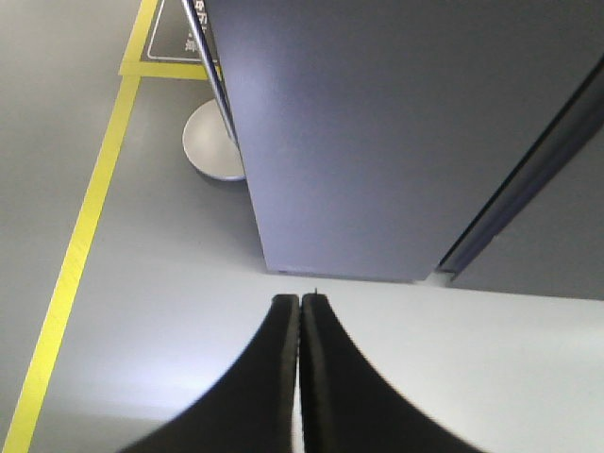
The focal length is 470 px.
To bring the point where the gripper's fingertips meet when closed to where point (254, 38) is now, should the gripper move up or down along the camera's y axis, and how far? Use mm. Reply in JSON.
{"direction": "up", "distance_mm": 206}

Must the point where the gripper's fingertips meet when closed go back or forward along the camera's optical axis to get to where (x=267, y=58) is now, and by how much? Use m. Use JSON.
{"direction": "forward", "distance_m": 0.365}

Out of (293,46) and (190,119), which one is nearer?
(293,46)

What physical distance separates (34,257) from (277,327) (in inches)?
49.72

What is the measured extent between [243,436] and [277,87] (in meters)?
0.495

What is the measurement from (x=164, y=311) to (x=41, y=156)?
1.977 feet

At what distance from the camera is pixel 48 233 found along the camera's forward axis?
1.193 m

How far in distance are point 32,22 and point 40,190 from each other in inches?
25.56

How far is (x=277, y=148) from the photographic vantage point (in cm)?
62.8

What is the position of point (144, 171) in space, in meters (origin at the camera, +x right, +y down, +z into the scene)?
(-0.424, -0.117, 1.252)

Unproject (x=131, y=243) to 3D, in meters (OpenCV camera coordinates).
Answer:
(-0.428, 0.070, 1.168)

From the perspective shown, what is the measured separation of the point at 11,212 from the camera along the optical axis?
4.028ft

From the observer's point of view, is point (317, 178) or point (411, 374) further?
point (411, 374)

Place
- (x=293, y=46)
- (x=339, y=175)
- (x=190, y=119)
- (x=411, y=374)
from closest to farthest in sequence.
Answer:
(x=293, y=46) < (x=339, y=175) < (x=411, y=374) < (x=190, y=119)

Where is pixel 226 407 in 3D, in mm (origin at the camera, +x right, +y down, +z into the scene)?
(-11, 28, 69)

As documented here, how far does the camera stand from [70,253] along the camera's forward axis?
1167mm

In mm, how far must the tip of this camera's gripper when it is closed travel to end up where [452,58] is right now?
425

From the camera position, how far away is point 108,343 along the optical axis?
1058mm

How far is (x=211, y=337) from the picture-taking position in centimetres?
105.0

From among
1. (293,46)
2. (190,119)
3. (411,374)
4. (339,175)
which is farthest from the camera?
(190,119)

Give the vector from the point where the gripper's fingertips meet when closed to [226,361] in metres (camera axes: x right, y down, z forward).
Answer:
(-0.166, 0.293, 0.903)

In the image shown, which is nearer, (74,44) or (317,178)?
(317,178)

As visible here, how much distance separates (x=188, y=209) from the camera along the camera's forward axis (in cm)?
119.7

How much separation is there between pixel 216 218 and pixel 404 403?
3.728 feet

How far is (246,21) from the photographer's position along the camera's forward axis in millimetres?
446

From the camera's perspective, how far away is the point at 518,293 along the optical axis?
1077 millimetres

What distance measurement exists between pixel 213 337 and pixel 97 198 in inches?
19.61
